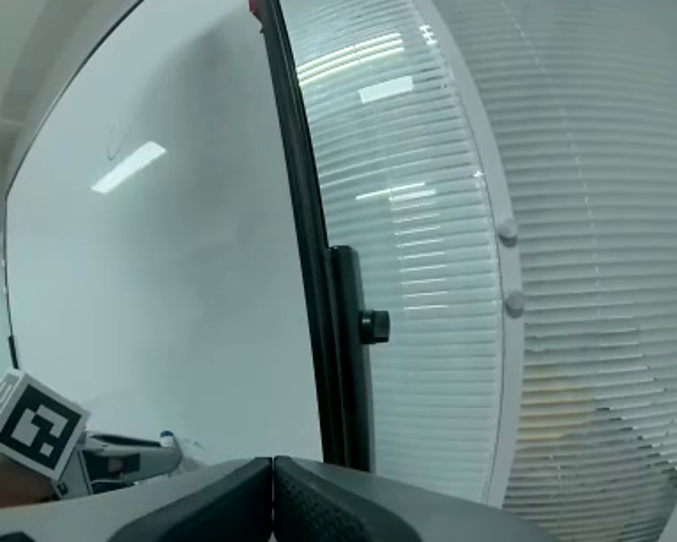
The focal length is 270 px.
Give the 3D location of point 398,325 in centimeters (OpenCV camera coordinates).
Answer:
(10.7, 9.4, 46.6)

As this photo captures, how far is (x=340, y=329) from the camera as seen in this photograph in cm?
17.9

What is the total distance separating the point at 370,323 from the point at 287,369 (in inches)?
3.10

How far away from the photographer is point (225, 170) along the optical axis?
22.9 cm

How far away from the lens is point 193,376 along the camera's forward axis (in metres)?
0.231

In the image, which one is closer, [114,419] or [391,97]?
[114,419]

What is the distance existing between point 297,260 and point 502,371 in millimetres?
405

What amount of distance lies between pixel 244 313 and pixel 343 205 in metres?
0.342

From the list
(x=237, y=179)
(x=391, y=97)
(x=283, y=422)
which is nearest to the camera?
(x=283, y=422)

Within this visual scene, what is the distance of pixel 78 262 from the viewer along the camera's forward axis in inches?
12.62

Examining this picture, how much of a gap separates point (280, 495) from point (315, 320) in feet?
0.416

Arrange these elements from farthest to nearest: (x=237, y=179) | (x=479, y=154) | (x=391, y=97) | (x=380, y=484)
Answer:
(x=391, y=97) → (x=479, y=154) → (x=237, y=179) → (x=380, y=484)

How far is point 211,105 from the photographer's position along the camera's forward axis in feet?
0.788

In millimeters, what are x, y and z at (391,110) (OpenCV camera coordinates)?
(105, -299, 483)

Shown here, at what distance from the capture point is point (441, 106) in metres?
0.457

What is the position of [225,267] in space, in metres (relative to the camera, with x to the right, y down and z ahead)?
(-0.099, -0.005, 0.224)

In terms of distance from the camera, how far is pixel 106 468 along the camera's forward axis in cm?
13.8

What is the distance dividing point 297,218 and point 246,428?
0.634 feet

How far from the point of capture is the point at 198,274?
9.16 inches

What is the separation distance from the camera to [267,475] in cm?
7.8

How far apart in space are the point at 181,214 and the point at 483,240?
17.11 inches

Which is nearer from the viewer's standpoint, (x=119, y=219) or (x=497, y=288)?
(x=119, y=219)

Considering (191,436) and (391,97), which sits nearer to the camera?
(191,436)
